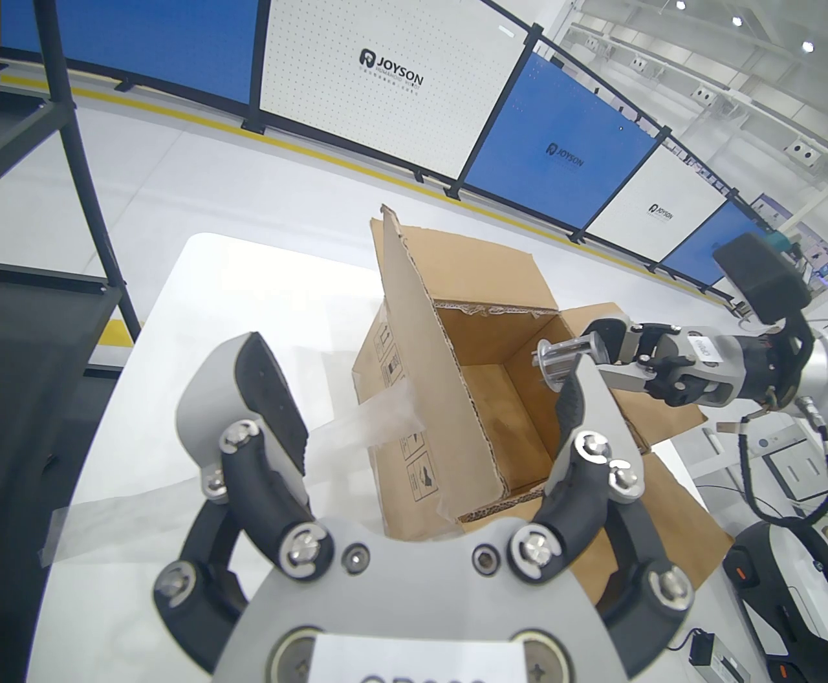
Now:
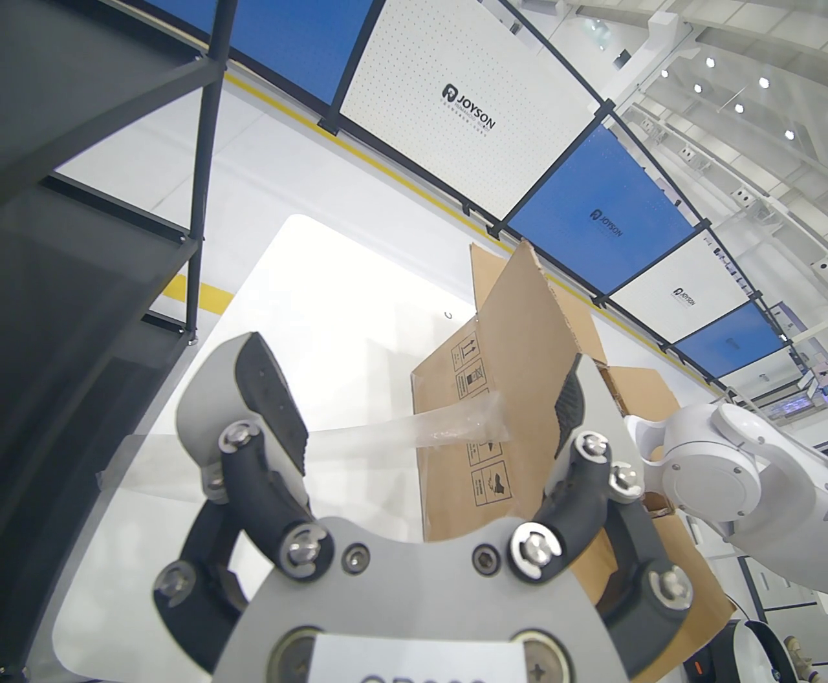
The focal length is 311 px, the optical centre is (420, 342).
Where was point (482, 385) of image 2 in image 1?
[400, 373]
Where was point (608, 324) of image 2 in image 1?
[590, 259]
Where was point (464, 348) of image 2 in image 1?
[382, 335]
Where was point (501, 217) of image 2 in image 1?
[455, 176]
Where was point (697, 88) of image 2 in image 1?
out of view
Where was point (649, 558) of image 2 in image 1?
on the gripper
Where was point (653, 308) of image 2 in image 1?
[632, 231]
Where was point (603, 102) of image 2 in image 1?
[530, 28]
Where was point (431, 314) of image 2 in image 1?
[370, 300]
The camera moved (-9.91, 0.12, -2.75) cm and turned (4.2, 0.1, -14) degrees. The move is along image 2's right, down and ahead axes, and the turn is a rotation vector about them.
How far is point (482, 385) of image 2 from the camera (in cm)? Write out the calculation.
In image 1: (400, 373)
Lens distortion: small
With the camera's turn undone = (400, 373) rotated by (-4.2, -0.1, 14) degrees = (390, 390)
Parallax in x = 390 - 482 = -92 px
Pixels from centre = 390 - 420 = -30 px
Depth = (focal length × move right - pixels from centre × move ahead) / parallax = (311 × (-9.91) - (-30) × (-2.75)) / (-92) = (-3082.01 - 82.5) / (-92) = -3164.51 / (-92) = 34.4 cm
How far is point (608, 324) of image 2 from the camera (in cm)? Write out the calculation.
In image 1: (590, 259)
Lens distortion: small
With the camera's turn undone = (590, 259) rotated by (-4.2, -0.1, 14) degrees = (599, 325)
Parallax in x = 599 - 608 = -9 px, too small to triangulate
Depth by eye ≈ 294.6 cm
